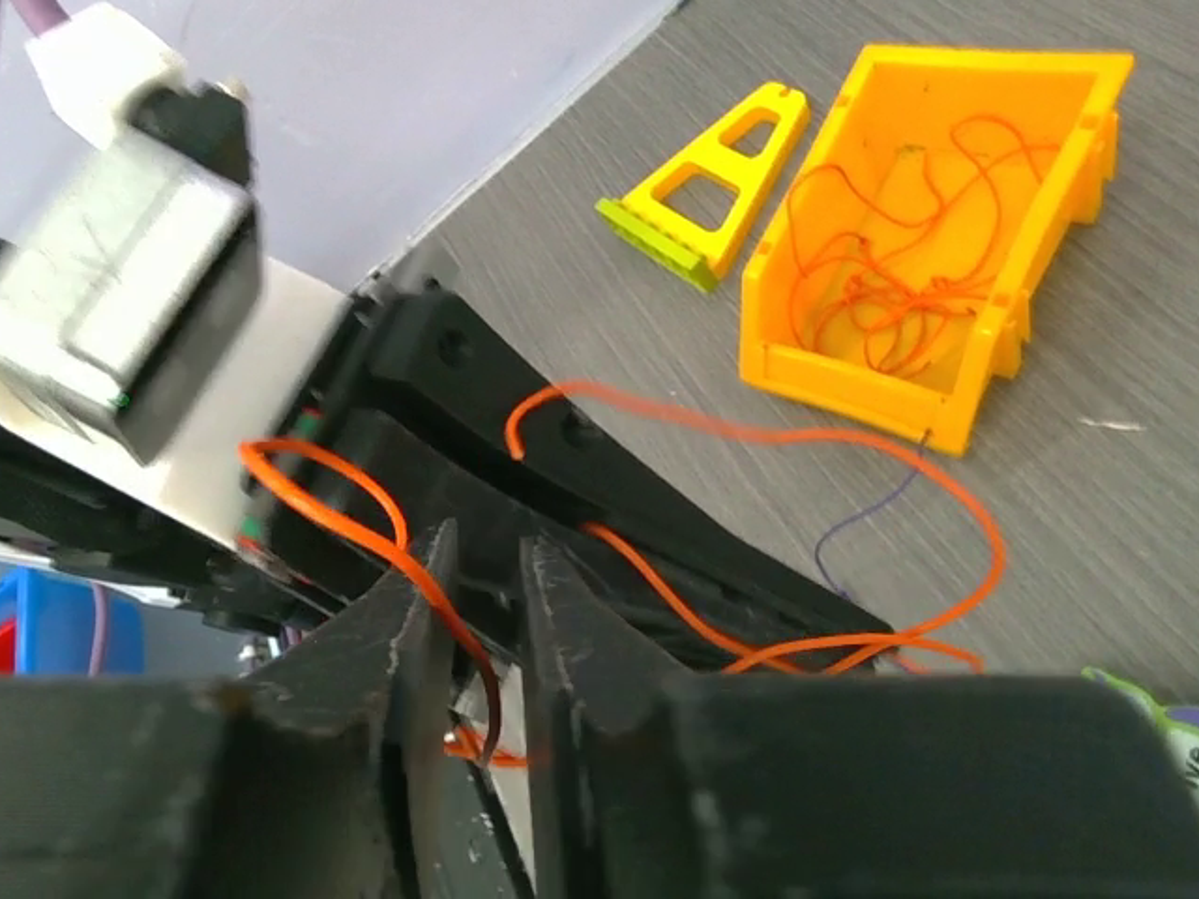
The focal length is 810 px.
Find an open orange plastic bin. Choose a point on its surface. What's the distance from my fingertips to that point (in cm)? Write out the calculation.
Where the fingertips would meet: pixel (484, 544), depth ≈ 14.9 cm
Open orange plastic bin: pixel (920, 244), depth ≈ 44.4 cm
Ahead = object depth - fingertip depth = 44.4 - 14.9 = 29.5 cm
Right of the fingertips ≈ 23.5 cm
Down from the fingertips ≈ -13.2 cm
Distance = sqrt(ahead^2 + right^2 + down^2) = sqrt(29.5^2 + 23.5^2 + (-13.2)^2) = 40.0 cm
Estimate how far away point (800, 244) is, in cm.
42.2
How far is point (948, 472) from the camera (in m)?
0.403
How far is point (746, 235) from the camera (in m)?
0.509
